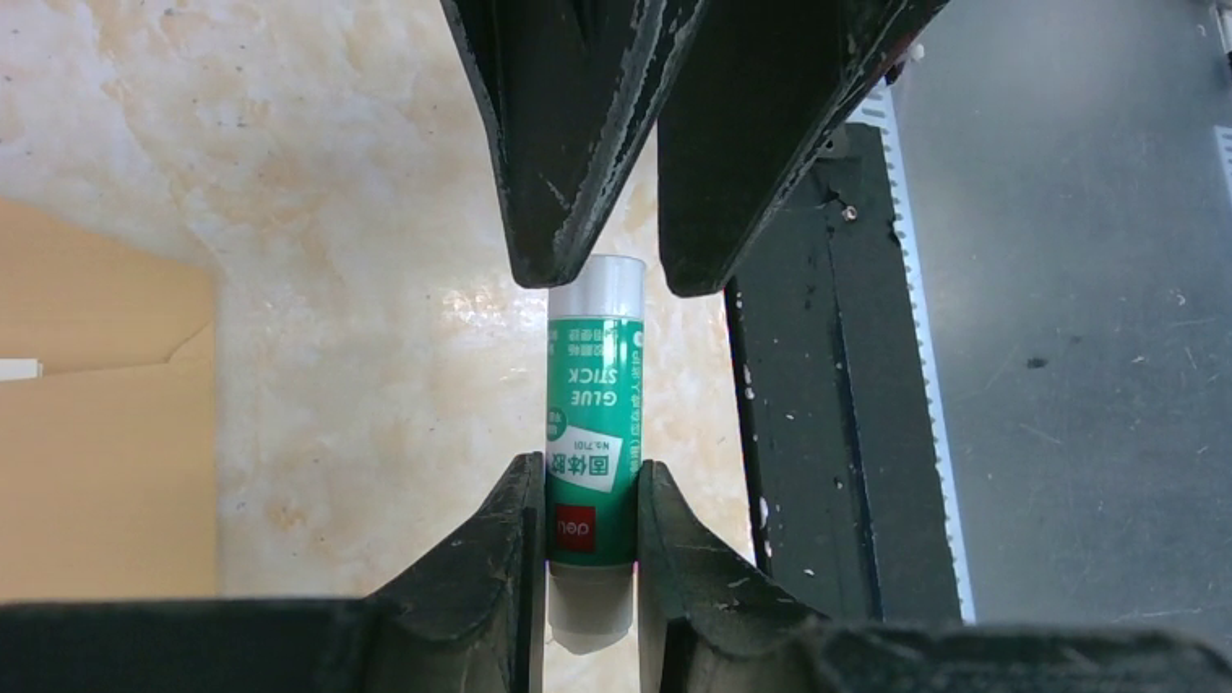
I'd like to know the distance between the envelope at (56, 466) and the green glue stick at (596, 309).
The distance is about 21.8 cm.
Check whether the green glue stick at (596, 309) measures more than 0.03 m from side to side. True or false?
false
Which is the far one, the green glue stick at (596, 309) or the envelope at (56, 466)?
The envelope, it's more distant.
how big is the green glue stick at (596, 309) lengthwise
Roughly 7.6 cm at its longest.
